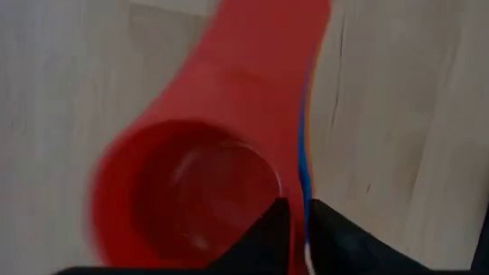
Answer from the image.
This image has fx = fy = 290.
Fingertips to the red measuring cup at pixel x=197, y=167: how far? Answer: 6.2 centimeters
